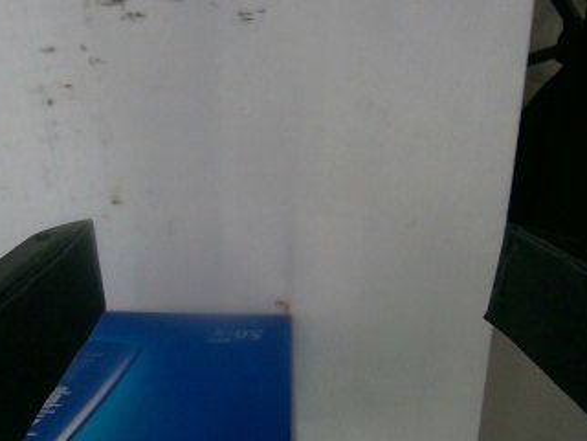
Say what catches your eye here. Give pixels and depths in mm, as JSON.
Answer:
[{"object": "blue box", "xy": [197, 377], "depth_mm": 213}]

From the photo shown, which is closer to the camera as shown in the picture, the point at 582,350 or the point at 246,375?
the point at 582,350

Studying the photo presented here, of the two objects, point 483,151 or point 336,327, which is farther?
point 336,327

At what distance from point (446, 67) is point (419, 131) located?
3.9 cm

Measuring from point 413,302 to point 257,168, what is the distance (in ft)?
0.46

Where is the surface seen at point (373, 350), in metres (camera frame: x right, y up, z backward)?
(0.056, -0.093, -0.291)

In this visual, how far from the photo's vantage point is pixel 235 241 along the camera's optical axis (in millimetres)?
267

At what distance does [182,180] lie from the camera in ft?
0.84

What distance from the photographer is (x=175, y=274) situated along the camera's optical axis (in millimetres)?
273

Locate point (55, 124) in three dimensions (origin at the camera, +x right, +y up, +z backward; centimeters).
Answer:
(-15.5, 6.3, -24.4)

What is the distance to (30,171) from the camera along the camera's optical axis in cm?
25.1

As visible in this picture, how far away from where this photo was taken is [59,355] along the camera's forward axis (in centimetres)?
7.2

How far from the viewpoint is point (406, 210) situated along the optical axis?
26.4cm

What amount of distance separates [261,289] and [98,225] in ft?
0.40

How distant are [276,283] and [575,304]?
0.694ft

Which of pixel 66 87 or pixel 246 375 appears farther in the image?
pixel 66 87

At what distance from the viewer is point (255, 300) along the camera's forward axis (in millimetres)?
279

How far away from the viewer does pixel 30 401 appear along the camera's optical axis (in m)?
0.06
